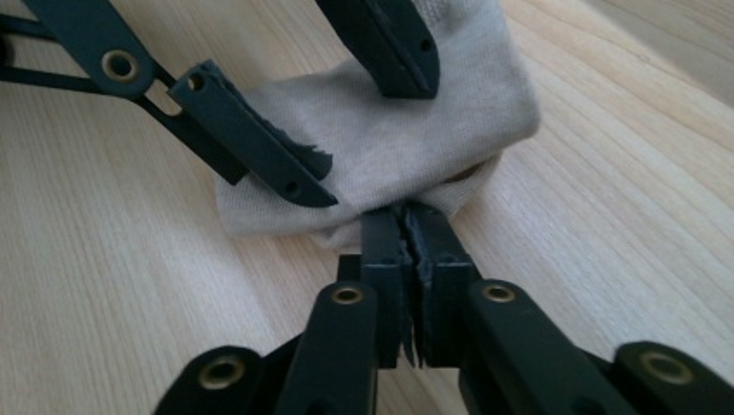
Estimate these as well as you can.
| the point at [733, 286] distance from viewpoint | 99 mm |
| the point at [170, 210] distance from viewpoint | 127 mm |
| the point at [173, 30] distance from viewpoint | 160 mm |
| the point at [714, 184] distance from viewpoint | 109 mm |
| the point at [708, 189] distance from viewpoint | 109 mm |
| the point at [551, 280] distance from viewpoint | 104 mm |
